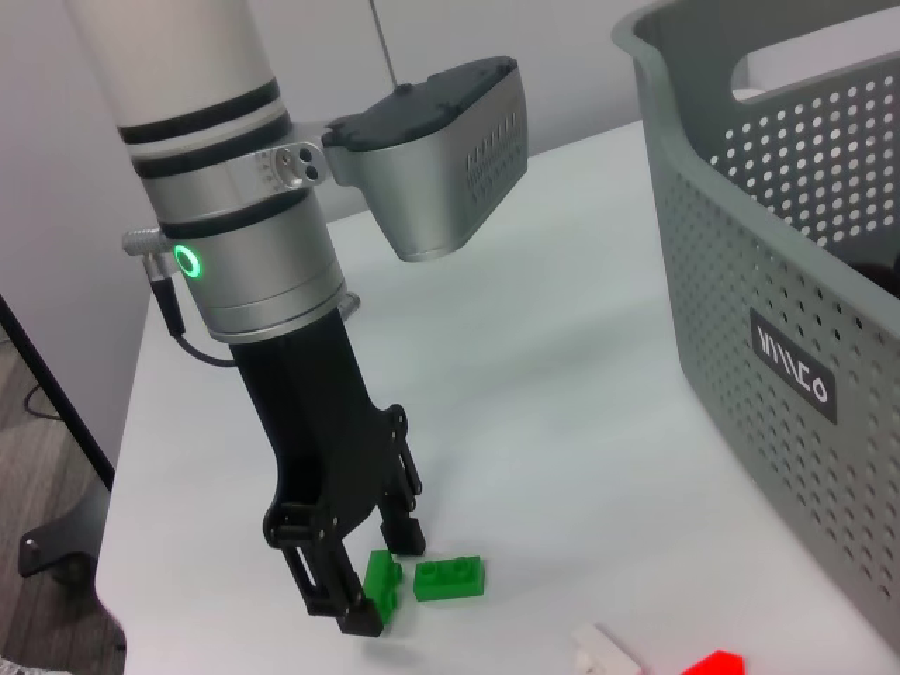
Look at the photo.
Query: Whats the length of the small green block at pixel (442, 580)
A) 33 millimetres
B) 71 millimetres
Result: A)
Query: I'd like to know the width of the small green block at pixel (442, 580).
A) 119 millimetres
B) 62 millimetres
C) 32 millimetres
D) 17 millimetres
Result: D)
